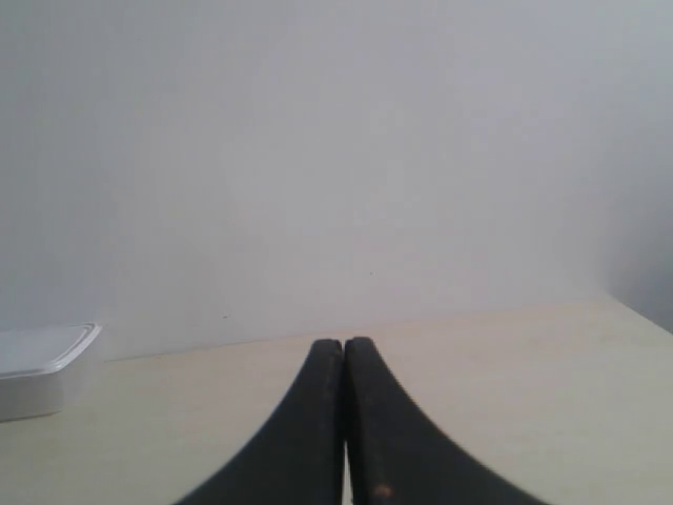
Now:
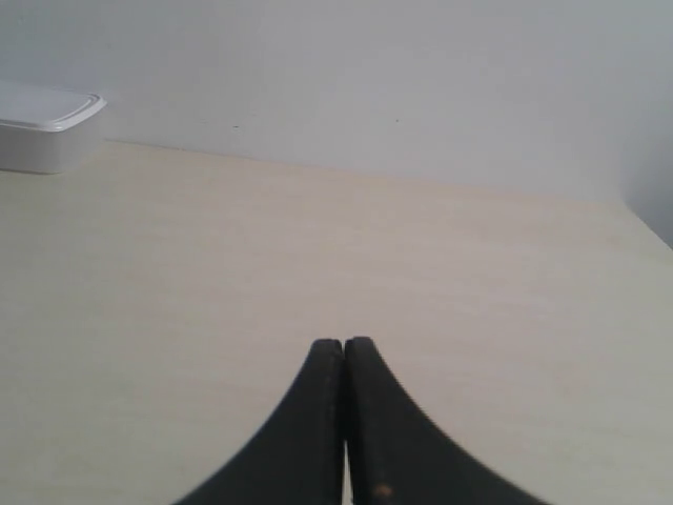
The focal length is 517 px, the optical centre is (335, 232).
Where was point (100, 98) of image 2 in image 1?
[95, 325]
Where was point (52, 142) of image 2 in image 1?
[54, 381]
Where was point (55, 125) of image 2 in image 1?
[56, 365]
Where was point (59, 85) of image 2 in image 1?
[56, 323]
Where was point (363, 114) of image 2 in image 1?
[338, 276]
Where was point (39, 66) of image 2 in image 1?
[36, 311]
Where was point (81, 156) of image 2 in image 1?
[83, 385]
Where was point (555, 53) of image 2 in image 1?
[491, 184]
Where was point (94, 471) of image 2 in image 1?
out of view
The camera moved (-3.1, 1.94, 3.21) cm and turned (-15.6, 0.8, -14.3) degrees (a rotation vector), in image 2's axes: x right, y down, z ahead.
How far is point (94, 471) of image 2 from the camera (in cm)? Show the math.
Match in image 1: out of view, so can't triangulate
Depth by eye ≈ 28.7 cm
